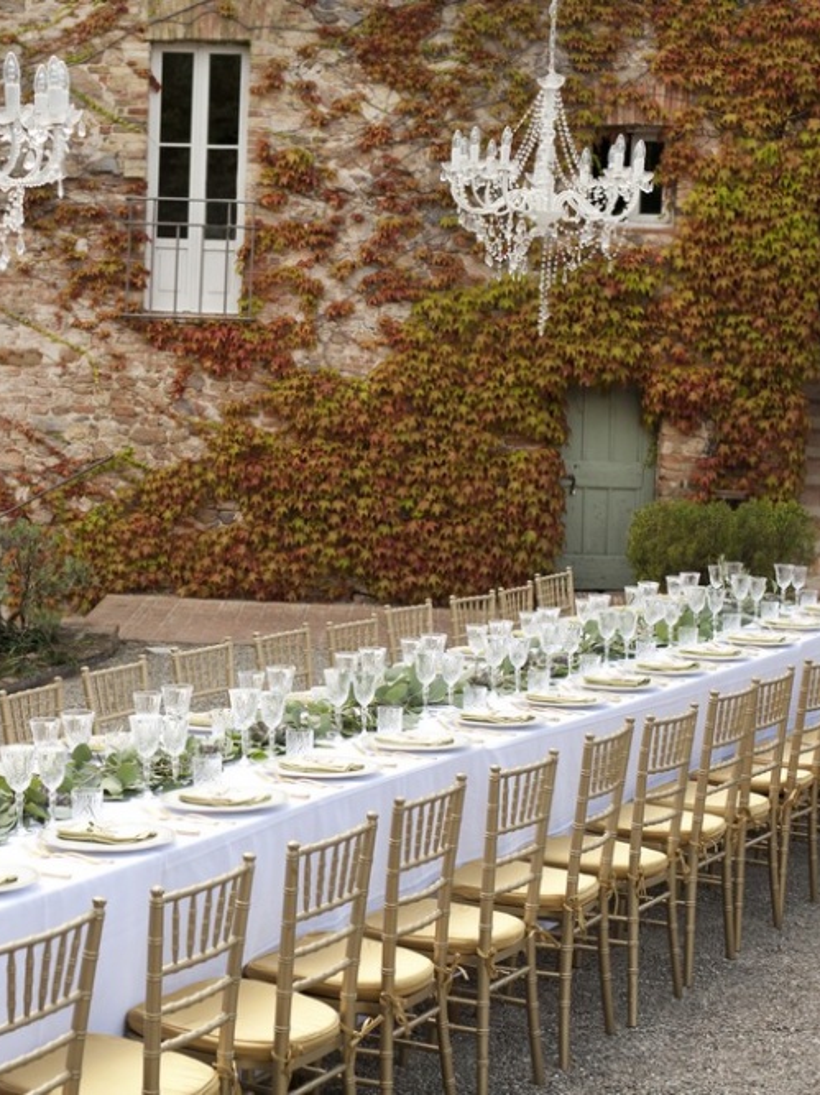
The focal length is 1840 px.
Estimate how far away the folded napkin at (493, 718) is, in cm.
611.3
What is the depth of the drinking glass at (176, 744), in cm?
494.9
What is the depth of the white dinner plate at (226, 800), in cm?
485.9
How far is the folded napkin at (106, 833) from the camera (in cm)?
444.5
